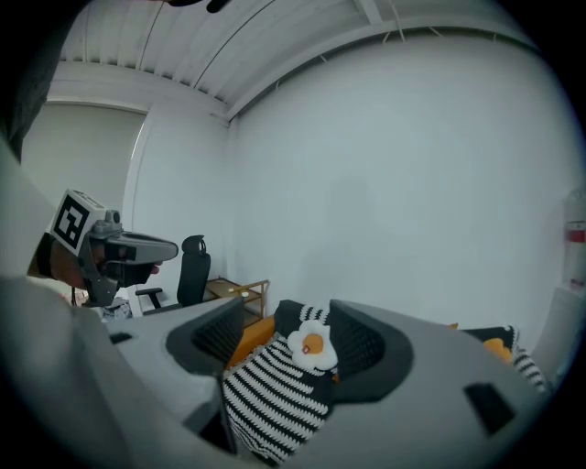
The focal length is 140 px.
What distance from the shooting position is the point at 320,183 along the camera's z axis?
2.810 feet

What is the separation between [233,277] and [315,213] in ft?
3.579

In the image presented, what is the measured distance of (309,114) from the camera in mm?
916

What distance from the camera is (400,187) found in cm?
56.7

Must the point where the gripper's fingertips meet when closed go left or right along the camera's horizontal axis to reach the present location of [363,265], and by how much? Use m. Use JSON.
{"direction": "right", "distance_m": 0.416}

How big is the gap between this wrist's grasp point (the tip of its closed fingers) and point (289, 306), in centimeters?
91.2

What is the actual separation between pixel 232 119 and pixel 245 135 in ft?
1.922

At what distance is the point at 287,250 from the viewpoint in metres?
0.996

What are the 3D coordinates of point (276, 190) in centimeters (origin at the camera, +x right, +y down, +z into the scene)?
(-9.0, -35.0, 109.0)

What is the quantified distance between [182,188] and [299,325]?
1.657m

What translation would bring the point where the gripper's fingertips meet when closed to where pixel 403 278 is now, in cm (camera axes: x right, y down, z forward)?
(57.5, 16.1, 43.8)

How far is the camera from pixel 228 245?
1487mm

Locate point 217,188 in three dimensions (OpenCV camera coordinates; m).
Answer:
(-0.840, -0.555, 1.526)

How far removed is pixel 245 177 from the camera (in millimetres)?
1362

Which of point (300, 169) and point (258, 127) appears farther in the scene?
point (258, 127)

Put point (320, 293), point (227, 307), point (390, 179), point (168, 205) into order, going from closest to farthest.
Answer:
point (227, 307), point (390, 179), point (320, 293), point (168, 205)

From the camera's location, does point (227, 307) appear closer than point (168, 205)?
Yes

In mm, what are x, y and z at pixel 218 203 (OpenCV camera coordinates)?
(-818, -363, 1534)

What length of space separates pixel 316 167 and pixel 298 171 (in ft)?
0.463

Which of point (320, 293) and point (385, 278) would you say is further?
point (320, 293)

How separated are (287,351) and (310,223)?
2.763 feet

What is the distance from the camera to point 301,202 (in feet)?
3.085

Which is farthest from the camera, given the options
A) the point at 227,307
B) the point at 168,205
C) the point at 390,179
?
the point at 168,205

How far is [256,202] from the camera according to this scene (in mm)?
1225

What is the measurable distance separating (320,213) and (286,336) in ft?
2.828

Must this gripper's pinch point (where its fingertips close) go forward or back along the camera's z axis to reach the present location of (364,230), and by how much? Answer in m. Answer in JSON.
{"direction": "forward", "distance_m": 0.576}

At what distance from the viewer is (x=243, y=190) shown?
137.4 centimetres
